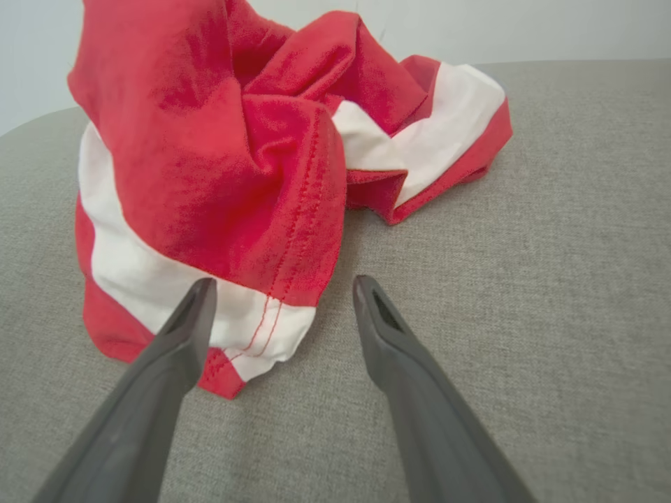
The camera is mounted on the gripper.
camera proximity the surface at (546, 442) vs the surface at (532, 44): The surface at (546, 442)
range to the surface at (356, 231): 17 cm
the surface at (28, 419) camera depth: 13 cm
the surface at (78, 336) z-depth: 16 cm
